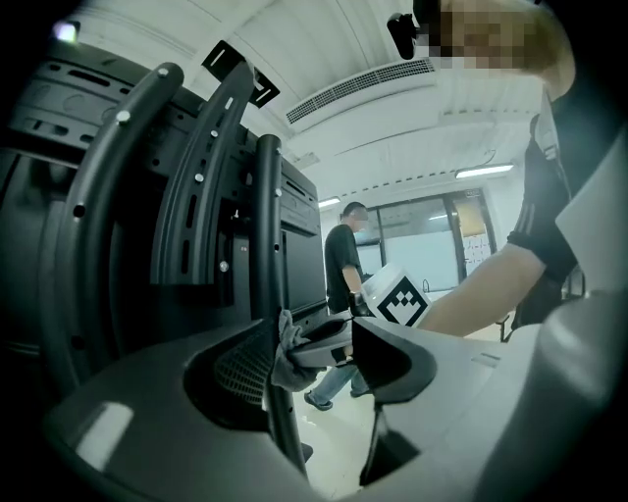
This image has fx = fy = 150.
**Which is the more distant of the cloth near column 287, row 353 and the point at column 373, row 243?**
the point at column 373, row 243

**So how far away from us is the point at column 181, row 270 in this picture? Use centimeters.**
13.4 centimeters

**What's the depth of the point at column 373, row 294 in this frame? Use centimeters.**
16.1 centimeters

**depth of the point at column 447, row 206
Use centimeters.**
264.6 centimeters

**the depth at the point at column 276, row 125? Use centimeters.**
146.4 centimeters

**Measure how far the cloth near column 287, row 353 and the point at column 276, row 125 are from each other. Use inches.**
82.7 inches

